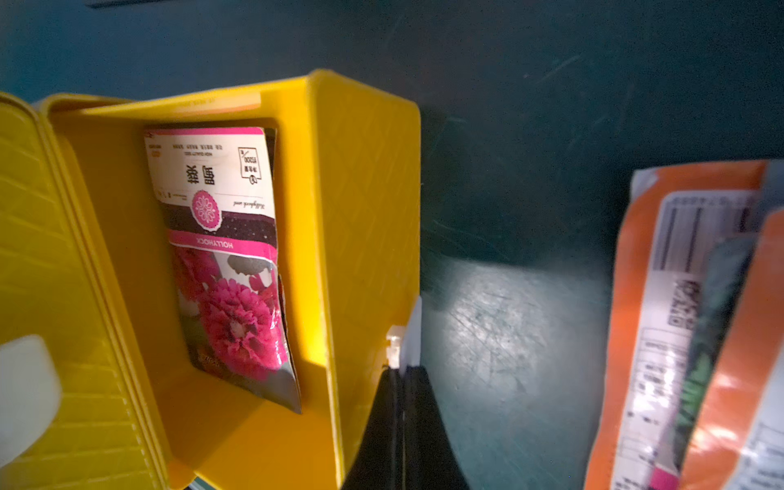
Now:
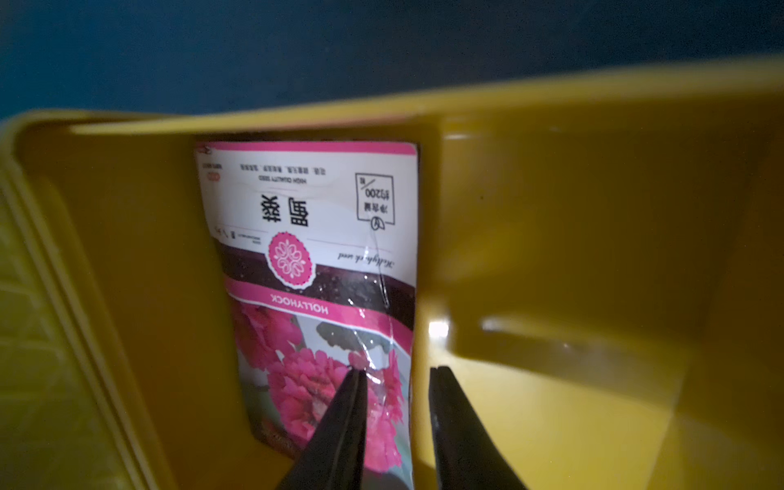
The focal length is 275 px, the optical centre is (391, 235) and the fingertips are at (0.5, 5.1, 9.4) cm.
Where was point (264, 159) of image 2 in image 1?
[186, 140]
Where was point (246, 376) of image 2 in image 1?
[184, 310]
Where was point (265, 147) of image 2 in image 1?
[186, 132]
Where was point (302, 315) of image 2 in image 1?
[217, 251]
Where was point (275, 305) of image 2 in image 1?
[199, 246]
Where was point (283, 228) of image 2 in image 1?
[200, 187]
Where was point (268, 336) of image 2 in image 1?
[196, 272]
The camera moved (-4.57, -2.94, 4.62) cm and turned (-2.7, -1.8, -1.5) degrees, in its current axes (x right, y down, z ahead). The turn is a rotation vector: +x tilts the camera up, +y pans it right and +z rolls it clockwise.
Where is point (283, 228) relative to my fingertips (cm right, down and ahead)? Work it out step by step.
Same point in image 1: (200, 187)
Lens distortion: small, but non-square pixels can throw off triangulation
Estimated depth ≈ 9.9 cm
Right of the camera = (x - centre x) × depth / focal length = (283 - 391) × 9.9 / 275 = -3.9 cm
Down from the camera = (y - centre y) × depth / focal length = (228 - 235) × 9.9 / 275 = -0.3 cm
Offset = (right, down, depth) - fingertips = (-3.9, -0.3, 9.9) - (0.5, 5.1, 9.4) = (-4.4, -5.4, 0.5) cm
Between the fingers? no
